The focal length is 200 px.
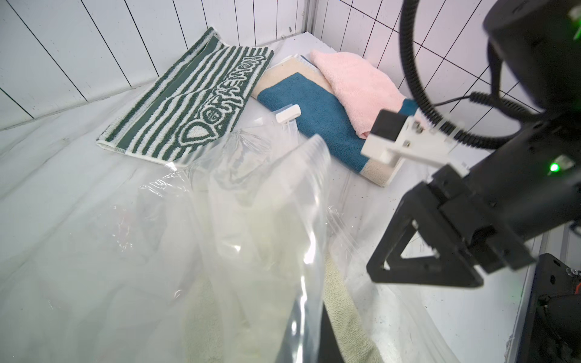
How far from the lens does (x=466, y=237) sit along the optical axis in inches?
4.79

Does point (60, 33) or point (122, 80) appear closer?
point (60, 33)

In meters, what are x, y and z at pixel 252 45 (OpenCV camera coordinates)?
(-0.128, -0.342, 0.544)

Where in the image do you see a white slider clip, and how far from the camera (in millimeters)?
[288, 115], 366 millimeters

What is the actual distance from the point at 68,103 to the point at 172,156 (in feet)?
0.74

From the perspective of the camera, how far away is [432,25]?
1.437 feet

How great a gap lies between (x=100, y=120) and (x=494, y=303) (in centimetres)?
64.9

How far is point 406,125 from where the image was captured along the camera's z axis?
6.76 inches

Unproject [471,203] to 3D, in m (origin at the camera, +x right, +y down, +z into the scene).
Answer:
(0.101, 0.012, 0.120)

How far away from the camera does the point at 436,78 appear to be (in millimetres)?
480

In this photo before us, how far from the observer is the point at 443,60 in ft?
1.49

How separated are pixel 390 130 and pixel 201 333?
26.9 centimetres

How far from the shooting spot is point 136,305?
0.22 metres

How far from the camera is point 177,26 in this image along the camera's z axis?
0.40m

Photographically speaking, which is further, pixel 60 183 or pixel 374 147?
pixel 60 183

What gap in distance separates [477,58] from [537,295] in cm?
40.8

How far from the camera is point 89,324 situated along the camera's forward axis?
20.5cm

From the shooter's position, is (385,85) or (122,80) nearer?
(122,80)
